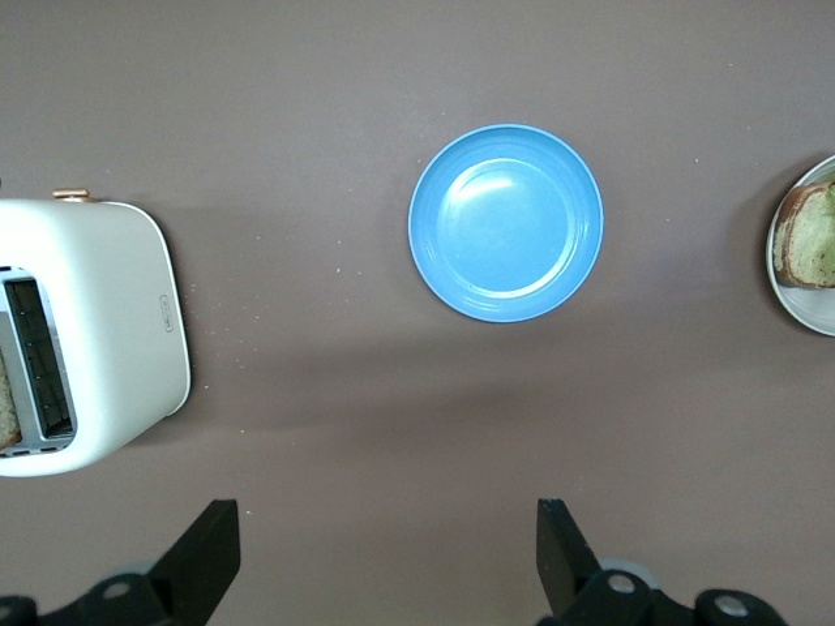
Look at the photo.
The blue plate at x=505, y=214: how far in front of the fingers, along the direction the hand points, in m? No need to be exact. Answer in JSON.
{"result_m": 0.37}
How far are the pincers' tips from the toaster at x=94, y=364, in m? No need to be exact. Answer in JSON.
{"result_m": 0.34}
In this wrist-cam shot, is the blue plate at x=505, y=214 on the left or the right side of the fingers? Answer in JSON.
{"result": "right"}
